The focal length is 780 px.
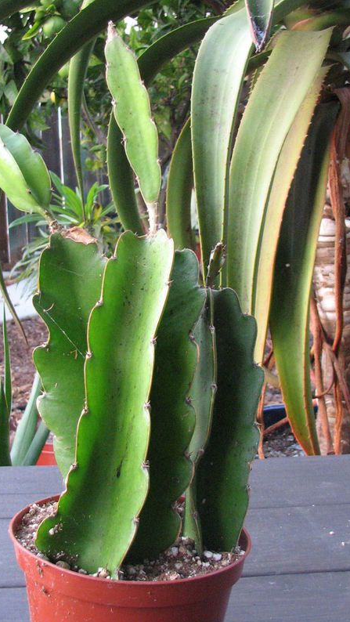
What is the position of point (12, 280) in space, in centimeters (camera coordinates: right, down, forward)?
(-122, -23, 586)

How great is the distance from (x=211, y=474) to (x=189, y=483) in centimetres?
8

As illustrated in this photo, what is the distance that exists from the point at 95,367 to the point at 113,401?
30mm

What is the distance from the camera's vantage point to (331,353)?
4.87 ft

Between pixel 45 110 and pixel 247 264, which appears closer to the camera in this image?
pixel 247 264

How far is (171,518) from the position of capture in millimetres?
601

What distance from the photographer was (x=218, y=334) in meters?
0.65

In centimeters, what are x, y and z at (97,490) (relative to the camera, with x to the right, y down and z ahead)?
(-6, 14, 59)

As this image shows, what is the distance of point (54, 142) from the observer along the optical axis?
6.93 meters

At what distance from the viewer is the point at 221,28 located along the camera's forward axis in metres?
1.01

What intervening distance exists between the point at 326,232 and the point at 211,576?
1.15 m

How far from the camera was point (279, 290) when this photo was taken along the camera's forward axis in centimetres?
127

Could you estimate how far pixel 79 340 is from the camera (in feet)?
2.01

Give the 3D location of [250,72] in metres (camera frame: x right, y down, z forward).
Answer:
(0.13, -0.41, 1.35)

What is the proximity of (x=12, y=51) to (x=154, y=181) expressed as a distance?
1.48 meters

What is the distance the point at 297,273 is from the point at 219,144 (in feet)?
1.25

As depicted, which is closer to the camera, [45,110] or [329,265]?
[329,265]

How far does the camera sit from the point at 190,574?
60cm

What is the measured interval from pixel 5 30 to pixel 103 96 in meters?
0.71

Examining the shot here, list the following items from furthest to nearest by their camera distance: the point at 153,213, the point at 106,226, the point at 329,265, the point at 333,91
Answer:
the point at 106,226 > the point at 329,265 > the point at 333,91 > the point at 153,213

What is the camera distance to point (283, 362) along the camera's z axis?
121 cm

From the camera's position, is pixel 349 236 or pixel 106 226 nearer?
pixel 349 236

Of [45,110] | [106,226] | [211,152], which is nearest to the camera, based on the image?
[211,152]
